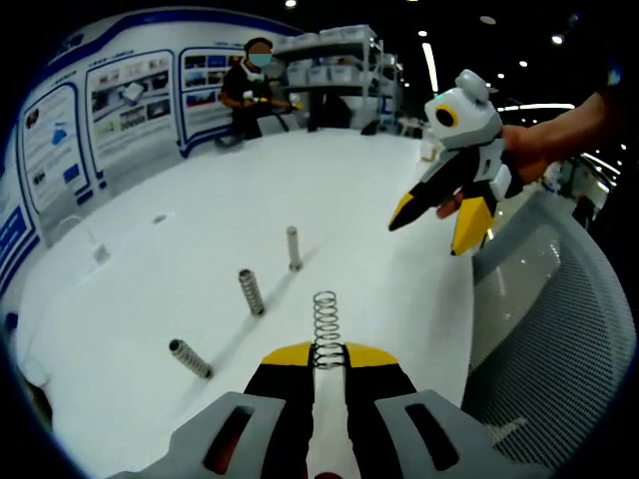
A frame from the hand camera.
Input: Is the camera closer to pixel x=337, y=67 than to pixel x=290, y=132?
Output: no
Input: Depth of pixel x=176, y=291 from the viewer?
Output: approximately 225 mm
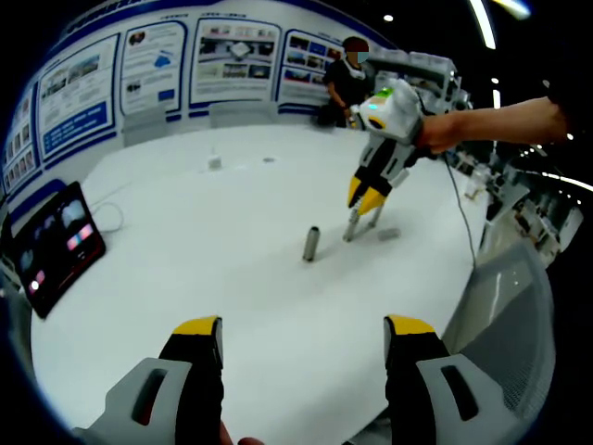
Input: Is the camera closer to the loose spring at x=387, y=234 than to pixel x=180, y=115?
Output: yes
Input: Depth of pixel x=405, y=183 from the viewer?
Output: approximately 621 mm
